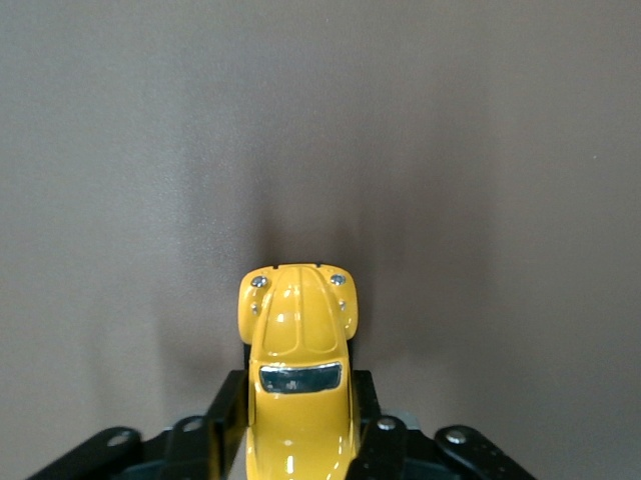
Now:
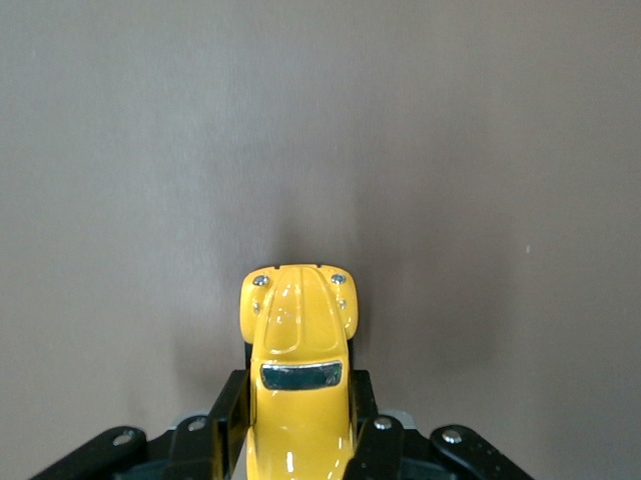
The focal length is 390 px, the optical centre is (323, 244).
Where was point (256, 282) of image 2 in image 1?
moved
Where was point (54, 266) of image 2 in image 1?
out of view
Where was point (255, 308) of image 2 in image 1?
moved
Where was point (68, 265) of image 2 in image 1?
out of view
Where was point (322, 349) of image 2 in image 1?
moved
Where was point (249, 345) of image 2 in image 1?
moved
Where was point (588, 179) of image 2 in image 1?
out of view
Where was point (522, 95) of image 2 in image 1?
out of view
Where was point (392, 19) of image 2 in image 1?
out of view
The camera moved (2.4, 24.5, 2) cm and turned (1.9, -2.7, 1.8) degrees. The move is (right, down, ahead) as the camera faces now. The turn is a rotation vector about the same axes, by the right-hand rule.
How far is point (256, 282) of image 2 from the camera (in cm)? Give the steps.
Same point in image 1: it moved, so can't triangulate
Estimated depth ≈ 14.5 cm
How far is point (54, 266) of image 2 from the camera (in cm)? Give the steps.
Same point in image 1: out of view, so can't triangulate
Estimated depth ≈ 15.2 cm
